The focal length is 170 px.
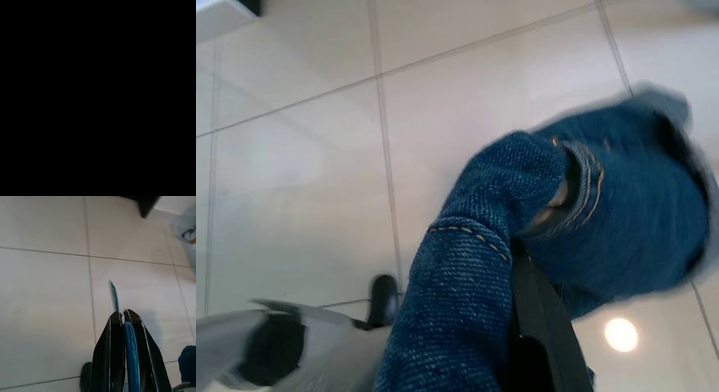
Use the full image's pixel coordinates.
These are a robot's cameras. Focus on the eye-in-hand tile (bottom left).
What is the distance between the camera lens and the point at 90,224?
923 millimetres

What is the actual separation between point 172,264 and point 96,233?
51.3 cm

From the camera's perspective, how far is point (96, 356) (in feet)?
0.244

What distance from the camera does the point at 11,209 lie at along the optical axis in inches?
33.71

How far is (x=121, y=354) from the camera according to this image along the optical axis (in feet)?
0.243

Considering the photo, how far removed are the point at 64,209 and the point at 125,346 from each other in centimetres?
97.3

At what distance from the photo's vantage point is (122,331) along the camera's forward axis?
0.267 ft

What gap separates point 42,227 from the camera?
2.792 feet

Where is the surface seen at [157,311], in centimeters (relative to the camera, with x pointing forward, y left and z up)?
(86.5, -31.7, -9.5)

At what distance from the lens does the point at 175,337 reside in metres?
0.850

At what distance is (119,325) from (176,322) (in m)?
0.913

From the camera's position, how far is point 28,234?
834mm

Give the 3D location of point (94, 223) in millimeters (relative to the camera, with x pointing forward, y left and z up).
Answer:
(929, 21, 391)

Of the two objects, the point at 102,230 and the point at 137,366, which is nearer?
the point at 137,366

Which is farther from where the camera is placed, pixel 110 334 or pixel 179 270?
pixel 179 270

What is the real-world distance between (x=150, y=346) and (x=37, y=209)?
3.208 feet

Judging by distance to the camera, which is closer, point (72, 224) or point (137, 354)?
point (137, 354)
